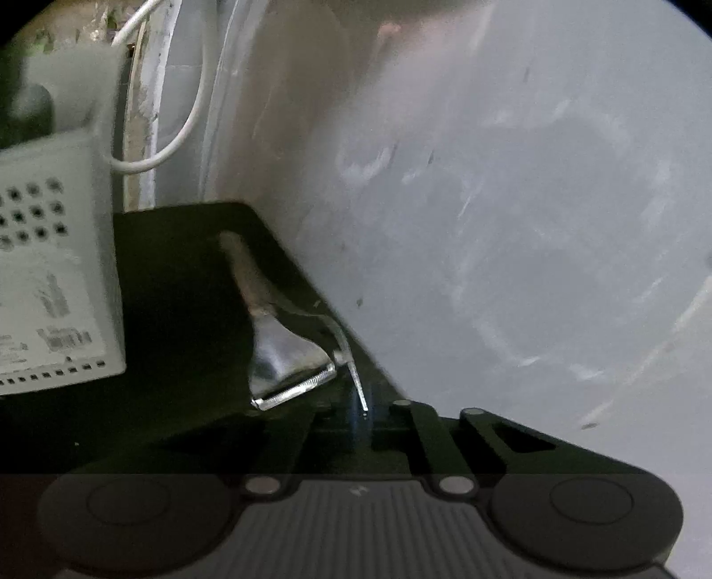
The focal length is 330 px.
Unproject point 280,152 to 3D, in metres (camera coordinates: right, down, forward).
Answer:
(-0.077, -0.155, 0.303)

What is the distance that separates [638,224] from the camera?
10.2 centimetres

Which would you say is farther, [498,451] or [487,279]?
[487,279]

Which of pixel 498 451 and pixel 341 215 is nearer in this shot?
pixel 498 451

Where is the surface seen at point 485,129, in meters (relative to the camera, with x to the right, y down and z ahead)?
(0.067, -0.094, 0.149)

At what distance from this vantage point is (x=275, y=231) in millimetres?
330

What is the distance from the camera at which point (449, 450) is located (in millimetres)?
69

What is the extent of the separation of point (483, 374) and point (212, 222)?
0.292 m

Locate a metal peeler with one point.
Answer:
(285, 352)

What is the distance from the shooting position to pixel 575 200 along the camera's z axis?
0.404 ft

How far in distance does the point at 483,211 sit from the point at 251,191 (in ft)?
0.951

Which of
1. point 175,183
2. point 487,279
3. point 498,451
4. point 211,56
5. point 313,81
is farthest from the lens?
point 175,183

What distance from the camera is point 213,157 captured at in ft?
1.500

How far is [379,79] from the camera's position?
0.193 meters

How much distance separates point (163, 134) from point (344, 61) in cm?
39.6

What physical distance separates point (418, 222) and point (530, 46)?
0.126 m

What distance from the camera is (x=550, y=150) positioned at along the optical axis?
0.126 meters

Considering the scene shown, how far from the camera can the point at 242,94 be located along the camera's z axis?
36.0 centimetres
